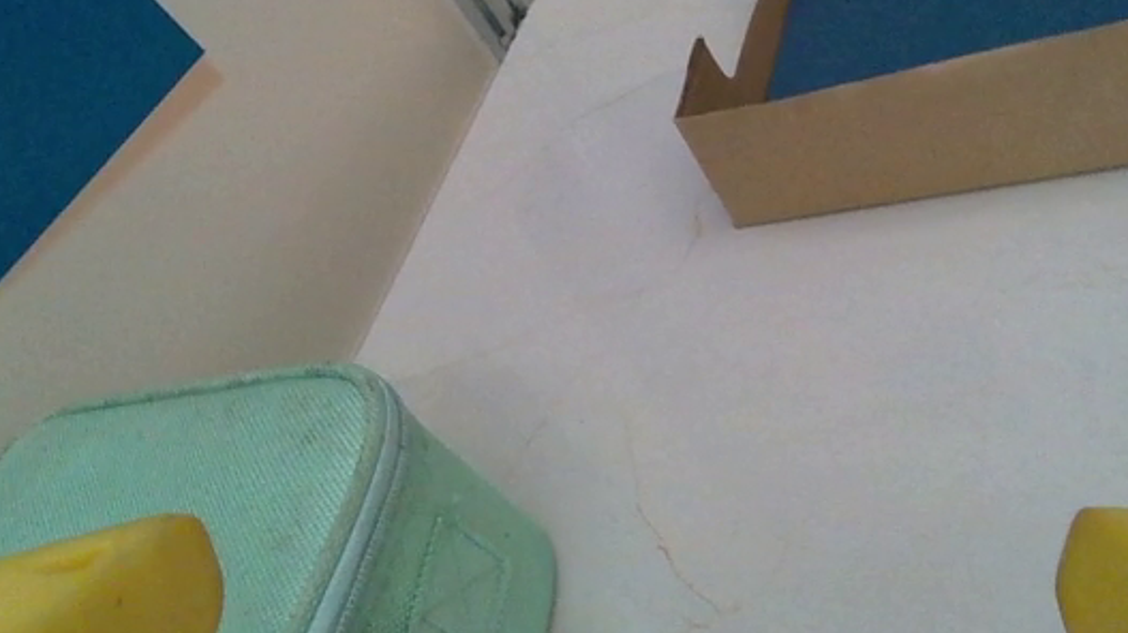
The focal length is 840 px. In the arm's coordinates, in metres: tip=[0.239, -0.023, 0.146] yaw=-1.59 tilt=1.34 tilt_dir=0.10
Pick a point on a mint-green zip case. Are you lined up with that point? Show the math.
Mint-green zip case: at (375, 565)
Where the gripper would land if it went straight down: below the picture
Offset right in the picture ≈ -0.101 m
Offset up in the picture ≈ 0.053 m
Picture right, in the arm's axes = (cos(yaw), sin(yaw)) = (cos(-1.59), sin(-1.59)) = (-0.019, -1.000)
Picture up, in the arm's axes = (-sin(yaw), cos(yaw)) = (1.000, -0.019)
Move = offset right × picture right + offset up × picture up = -0.101 × (-0.019, -1.000) + 0.053 × (1.000, -0.019) = (0.055, 0.100) m
New position = tip + move = (0.239, -0.023) + (0.055, 0.100) = (0.294, 0.077) m
Distance to move = √(0.055² + 0.100²) = 0.114 m
Lined up (within 0.02 m)? 0.114 ≥ 0.02, so no
